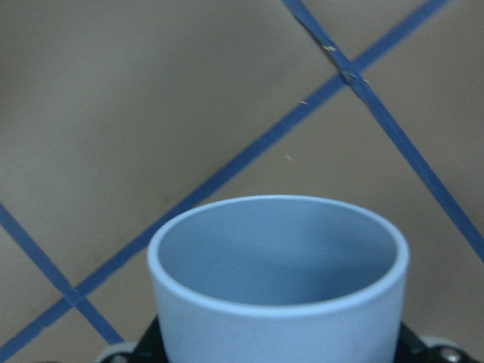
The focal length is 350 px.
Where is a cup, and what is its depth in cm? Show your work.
Position in the image: (266, 279)
Edge pixels: (152, 279), (404, 279)
Apparent size = 404 − 152 = 252 px
True size ≈ 10.1 cm
Depth = focal length × true size / apparent size = 350 × 10.1 / 252 = 14.0 cm
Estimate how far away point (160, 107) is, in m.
0.23
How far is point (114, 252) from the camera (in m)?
0.24
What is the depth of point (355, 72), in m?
0.23
